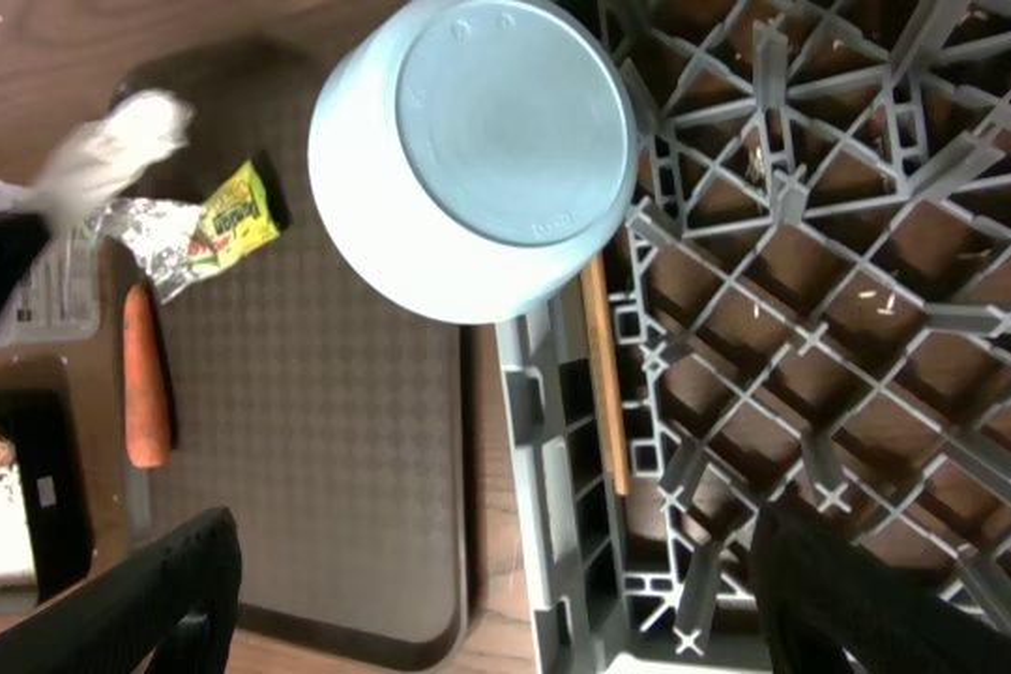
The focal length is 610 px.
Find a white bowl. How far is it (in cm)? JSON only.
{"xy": [474, 143], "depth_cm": 18.6}
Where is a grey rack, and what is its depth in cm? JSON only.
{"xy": [590, 581], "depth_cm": 28.7}
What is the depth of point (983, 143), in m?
0.179
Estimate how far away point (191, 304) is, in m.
0.448
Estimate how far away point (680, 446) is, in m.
0.279
